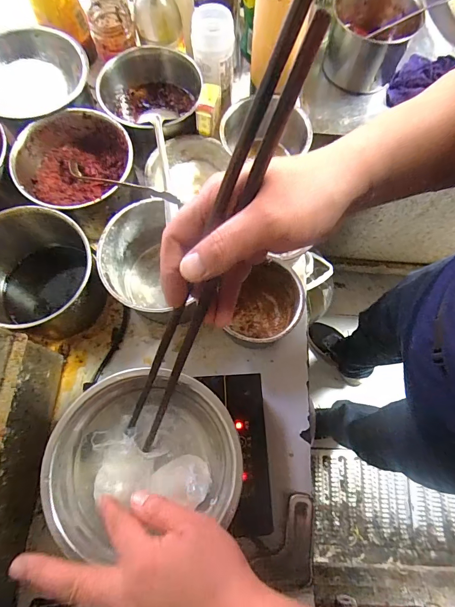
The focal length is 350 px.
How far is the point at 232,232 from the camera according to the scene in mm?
211

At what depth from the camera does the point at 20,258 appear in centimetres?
51.0

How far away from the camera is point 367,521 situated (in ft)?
3.713

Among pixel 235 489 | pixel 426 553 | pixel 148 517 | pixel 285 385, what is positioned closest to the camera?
pixel 148 517

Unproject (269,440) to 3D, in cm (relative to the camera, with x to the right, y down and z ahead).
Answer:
(5.8, 18.7, 46.9)

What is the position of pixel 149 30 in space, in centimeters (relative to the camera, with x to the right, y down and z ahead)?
(-12.1, -42.6, 56.7)

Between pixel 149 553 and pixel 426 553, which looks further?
pixel 426 553

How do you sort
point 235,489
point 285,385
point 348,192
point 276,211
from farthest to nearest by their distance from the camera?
point 285,385
point 235,489
point 348,192
point 276,211

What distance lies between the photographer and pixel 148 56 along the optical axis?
0.551 metres

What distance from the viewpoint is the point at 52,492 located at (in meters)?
0.335

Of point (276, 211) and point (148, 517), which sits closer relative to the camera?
point (276, 211)

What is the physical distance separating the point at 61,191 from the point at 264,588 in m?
0.523

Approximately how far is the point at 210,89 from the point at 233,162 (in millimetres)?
355

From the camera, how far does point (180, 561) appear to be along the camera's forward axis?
24.9 cm

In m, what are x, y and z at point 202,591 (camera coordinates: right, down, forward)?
(-0.017, 0.200, 0.237)

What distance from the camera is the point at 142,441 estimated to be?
390mm

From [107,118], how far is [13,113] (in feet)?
0.501

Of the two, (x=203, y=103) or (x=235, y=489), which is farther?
(x=203, y=103)

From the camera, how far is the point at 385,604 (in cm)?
59.2

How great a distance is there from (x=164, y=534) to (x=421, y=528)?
124.3cm

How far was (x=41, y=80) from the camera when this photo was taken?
0.565 meters

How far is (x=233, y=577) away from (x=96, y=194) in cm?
48.5

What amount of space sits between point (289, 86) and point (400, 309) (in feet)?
1.818
